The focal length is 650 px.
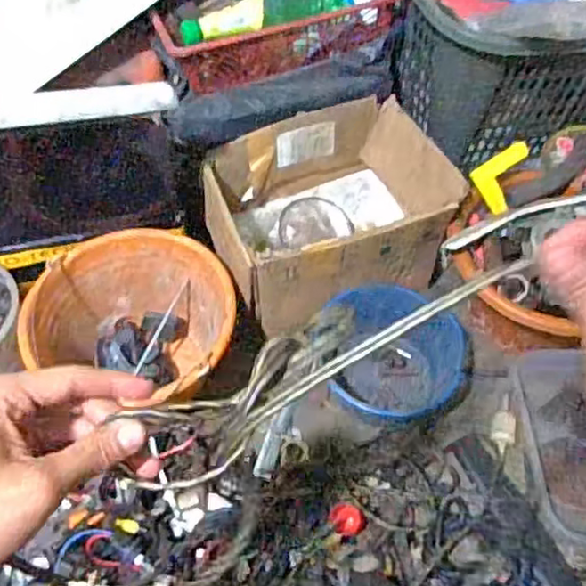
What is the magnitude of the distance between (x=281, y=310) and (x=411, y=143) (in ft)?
0.989

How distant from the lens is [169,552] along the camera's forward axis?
70.5 centimetres

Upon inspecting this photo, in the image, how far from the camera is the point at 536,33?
2.643 ft

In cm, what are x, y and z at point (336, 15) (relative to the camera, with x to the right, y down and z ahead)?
(5.6, -37.9, 88.9)

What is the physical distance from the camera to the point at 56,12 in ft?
2.651

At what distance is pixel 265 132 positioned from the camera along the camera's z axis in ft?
2.938

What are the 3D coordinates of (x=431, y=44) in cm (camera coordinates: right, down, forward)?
(18.7, -34.2, 90.5)

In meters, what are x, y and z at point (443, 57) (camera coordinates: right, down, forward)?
(0.203, -0.324, 0.904)

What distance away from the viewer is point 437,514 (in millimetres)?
788

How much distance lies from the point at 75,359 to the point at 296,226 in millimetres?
369

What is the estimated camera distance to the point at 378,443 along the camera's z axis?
0.848 metres

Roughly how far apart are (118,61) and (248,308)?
15.07 inches

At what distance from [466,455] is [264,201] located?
1.466 ft

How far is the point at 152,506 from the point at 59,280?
0.985ft

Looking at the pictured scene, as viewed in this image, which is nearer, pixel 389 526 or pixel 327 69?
pixel 389 526

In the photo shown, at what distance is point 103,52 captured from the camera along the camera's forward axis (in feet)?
2.814

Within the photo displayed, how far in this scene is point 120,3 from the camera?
83.1 cm

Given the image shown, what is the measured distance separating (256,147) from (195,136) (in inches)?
3.37

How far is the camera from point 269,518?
29.29 inches

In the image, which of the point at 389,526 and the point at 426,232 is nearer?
the point at 389,526
